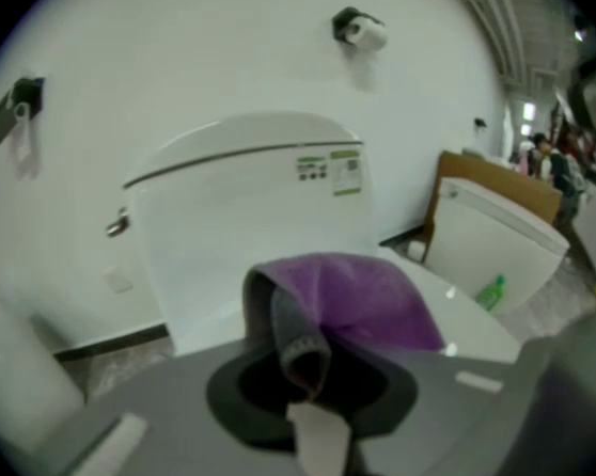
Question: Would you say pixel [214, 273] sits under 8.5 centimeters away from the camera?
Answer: No

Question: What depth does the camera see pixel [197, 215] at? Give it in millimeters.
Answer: 180 millimeters

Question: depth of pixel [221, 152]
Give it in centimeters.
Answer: 17.7 centimeters

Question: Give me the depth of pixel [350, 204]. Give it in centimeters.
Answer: 26.4 centimeters

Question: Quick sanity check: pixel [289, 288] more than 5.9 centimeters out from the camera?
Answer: Yes

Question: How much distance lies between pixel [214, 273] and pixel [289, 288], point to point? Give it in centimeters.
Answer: 15.1 centimeters

